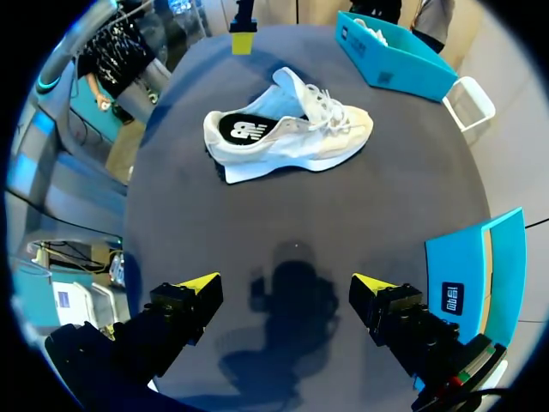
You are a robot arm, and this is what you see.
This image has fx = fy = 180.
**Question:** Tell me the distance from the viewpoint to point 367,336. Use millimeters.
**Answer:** 232

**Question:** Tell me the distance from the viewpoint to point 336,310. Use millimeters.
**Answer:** 249

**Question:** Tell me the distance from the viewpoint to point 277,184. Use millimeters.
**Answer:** 303

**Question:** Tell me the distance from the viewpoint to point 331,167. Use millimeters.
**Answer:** 306

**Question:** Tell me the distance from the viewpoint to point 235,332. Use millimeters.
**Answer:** 244

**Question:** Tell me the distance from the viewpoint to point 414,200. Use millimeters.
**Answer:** 285

